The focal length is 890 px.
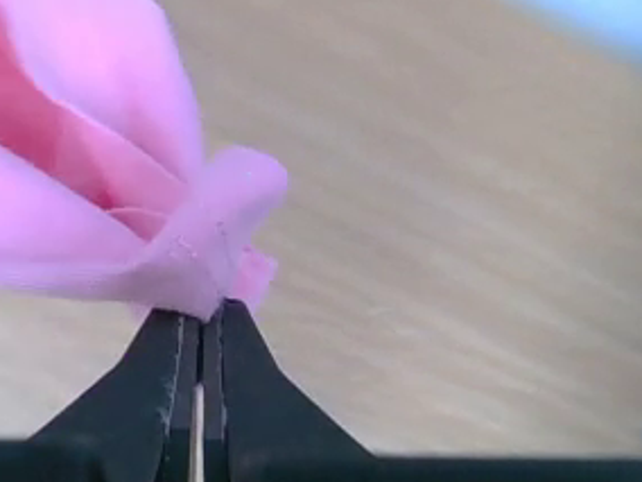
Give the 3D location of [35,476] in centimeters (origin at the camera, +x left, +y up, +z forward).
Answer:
(1.1, -0.9, 3.5)

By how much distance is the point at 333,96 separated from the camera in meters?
0.53

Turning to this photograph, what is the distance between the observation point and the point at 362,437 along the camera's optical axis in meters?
0.51

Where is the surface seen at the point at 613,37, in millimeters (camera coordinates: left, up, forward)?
(-191, 135, 602)

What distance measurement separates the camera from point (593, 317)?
57.2 centimetres

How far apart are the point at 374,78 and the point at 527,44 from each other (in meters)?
0.11

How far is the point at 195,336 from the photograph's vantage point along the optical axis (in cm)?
12.3

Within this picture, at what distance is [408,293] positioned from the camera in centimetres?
52.9

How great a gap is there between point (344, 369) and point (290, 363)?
32 millimetres

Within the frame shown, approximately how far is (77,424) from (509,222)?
1.619ft

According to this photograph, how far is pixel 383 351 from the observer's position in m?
0.52

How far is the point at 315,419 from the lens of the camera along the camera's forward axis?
9.3 cm

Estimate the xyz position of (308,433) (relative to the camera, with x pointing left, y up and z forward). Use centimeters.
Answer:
(0.1, -1.9, 8.9)

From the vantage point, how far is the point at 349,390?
0.51 meters

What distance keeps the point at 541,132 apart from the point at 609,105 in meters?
0.06

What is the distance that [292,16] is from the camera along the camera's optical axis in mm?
530

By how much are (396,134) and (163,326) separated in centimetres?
43.1
